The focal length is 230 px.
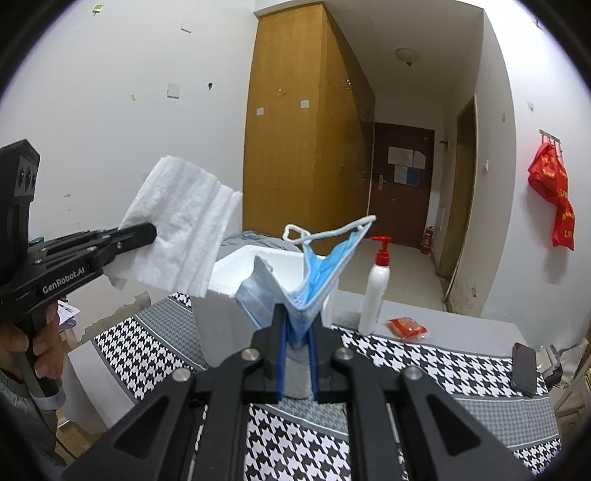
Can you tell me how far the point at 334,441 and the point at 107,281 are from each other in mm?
1180

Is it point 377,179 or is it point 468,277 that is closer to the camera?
point 468,277

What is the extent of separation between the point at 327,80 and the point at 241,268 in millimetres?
1572

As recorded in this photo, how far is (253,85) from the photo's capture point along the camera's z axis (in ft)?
4.50

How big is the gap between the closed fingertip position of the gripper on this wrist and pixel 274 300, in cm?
1.8

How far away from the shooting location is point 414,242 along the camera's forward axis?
3474 mm

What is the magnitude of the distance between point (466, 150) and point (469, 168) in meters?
0.21

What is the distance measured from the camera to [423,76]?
6.187 feet

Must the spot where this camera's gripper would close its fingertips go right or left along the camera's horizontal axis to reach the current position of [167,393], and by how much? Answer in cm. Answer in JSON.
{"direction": "left", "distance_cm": 3.9}

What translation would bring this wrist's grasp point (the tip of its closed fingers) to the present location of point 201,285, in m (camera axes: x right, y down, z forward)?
(-0.093, -0.004, 0.075)

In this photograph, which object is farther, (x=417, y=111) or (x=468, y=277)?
(x=417, y=111)

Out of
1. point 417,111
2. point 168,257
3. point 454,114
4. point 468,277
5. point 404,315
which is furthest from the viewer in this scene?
point 417,111

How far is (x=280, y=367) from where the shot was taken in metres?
0.07

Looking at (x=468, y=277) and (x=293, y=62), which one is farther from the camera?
(x=468, y=277)

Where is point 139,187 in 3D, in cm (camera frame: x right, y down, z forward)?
(-79.7, -32.6, 92.3)

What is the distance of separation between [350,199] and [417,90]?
221.1 cm

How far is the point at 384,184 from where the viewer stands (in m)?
3.44

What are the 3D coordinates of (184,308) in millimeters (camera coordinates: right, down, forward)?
(-256, 130, 467)

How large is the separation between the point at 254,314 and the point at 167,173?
0.14 meters

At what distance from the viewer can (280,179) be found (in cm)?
151.7

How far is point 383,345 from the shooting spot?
0.39 m

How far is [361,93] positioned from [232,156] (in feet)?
6.18

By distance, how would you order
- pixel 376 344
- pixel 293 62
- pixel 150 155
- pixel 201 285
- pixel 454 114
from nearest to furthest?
pixel 201 285 < pixel 376 344 < pixel 150 155 < pixel 293 62 < pixel 454 114

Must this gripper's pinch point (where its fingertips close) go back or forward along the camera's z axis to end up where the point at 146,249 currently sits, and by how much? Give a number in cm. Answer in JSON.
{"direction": "forward", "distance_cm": 3.4}

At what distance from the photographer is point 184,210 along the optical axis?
186 mm

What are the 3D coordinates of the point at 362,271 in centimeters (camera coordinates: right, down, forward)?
(77.6, 22.8, 256.1)

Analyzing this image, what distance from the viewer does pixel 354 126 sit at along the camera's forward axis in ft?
6.85
